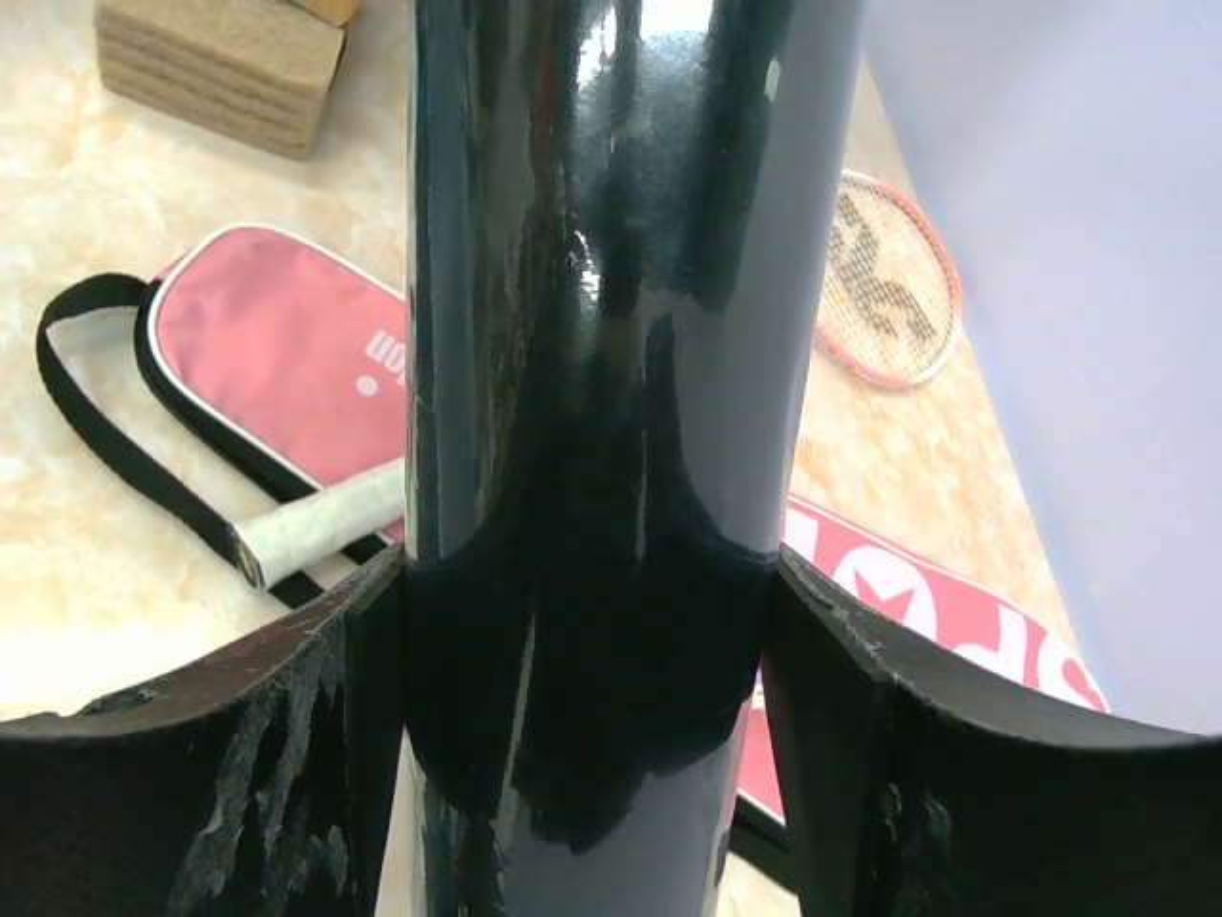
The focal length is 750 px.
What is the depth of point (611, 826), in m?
0.115
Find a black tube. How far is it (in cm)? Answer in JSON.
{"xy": [631, 157], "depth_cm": 8.8}
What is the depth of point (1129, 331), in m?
0.584
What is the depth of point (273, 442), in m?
0.335
